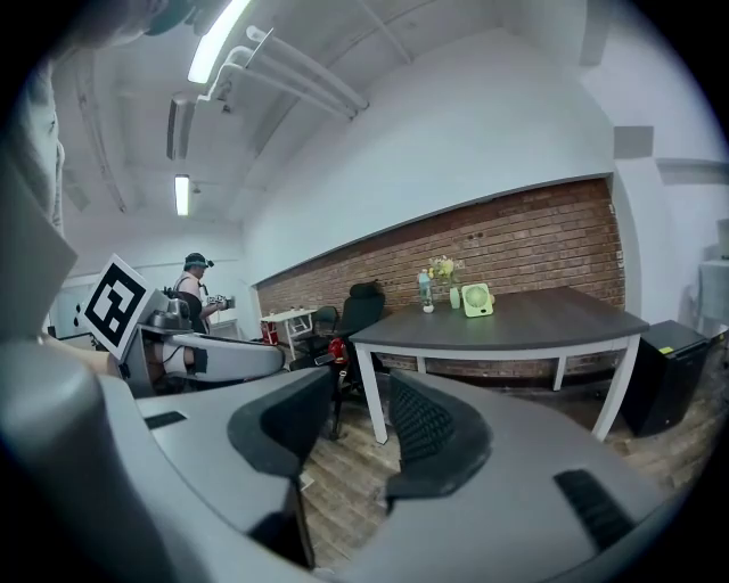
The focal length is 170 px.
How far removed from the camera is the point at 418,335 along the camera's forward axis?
69.1 cm

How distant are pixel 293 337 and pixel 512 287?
2294 millimetres

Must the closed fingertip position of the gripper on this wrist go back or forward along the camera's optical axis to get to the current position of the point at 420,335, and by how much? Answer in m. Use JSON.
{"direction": "forward", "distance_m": 0.580}

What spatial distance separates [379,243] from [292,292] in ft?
5.98

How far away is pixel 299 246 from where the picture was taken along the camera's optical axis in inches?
87.18

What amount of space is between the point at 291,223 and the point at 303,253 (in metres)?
0.54

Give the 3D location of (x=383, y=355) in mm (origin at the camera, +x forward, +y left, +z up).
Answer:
(1741, -234, -750)

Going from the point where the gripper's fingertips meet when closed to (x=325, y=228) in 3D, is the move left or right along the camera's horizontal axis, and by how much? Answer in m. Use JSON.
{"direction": "left", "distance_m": 0.394}

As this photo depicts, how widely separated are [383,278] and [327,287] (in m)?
0.83

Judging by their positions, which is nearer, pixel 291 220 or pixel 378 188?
pixel 378 188

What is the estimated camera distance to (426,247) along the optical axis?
1329 millimetres

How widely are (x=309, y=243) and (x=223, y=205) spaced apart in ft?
8.62

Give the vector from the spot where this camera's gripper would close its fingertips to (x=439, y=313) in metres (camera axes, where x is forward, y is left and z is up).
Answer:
(0.844, -0.463, -0.114)

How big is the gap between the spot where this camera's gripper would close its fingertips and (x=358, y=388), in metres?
1.49

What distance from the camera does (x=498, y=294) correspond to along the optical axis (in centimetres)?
102.8

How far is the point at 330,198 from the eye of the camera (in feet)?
5.73

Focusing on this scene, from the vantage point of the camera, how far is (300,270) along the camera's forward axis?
8.238 feet

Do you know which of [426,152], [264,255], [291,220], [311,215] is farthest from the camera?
[264,255]

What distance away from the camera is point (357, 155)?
145.9 centimetres

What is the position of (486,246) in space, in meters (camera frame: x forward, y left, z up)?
(1.045, -0.887, 0.273)

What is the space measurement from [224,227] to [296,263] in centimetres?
284.3

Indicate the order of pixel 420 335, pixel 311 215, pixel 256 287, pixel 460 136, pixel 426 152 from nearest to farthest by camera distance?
pixel 420 335, pixel 460 136, pixel 426 152, pixel 311 215, pixel 256 287

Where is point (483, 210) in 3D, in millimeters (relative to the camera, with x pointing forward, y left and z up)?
(1018, -870, 535)

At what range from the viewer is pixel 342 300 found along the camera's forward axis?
200.7cm

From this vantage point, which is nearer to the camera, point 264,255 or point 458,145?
point 458,145

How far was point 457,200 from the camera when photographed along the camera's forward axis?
1014 mm

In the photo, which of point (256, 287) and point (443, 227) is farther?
point (256, 287)
